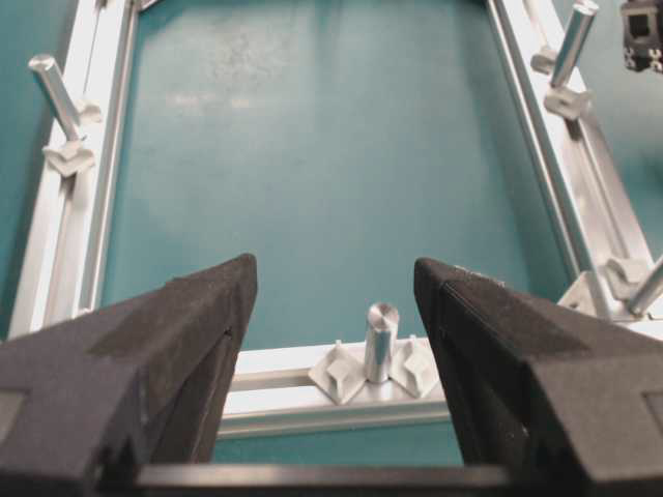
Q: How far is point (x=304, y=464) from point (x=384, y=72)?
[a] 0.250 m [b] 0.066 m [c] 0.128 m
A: [a] 0.250 m
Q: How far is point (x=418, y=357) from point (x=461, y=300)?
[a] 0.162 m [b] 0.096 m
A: [a] 0.162 m
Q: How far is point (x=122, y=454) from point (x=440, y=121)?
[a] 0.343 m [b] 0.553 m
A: [a] 0.343 m
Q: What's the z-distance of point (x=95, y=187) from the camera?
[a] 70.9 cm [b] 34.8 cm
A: [b] 34.8 cm
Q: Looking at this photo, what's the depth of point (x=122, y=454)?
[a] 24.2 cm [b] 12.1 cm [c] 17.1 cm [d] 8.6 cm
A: [d] 8.6 cm
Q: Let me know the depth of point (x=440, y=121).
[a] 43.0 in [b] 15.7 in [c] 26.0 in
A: [b] 15.7 in
